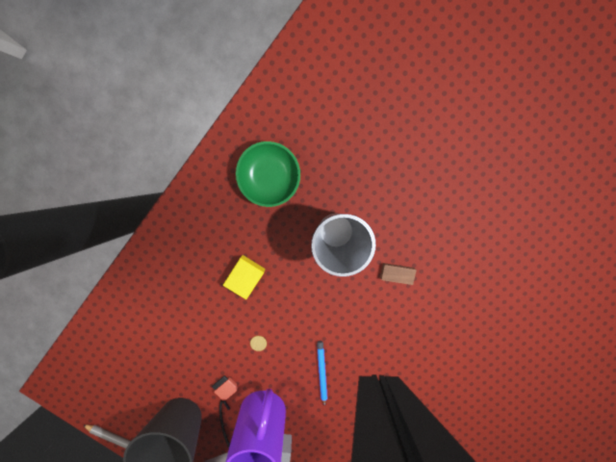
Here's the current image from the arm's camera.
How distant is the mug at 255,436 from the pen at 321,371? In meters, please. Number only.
0.124

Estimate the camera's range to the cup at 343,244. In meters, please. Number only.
0.454

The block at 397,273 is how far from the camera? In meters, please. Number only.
0.454

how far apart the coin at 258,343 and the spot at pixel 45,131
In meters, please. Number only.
1.306

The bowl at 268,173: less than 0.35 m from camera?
No

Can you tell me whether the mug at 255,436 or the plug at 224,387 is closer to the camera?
mug

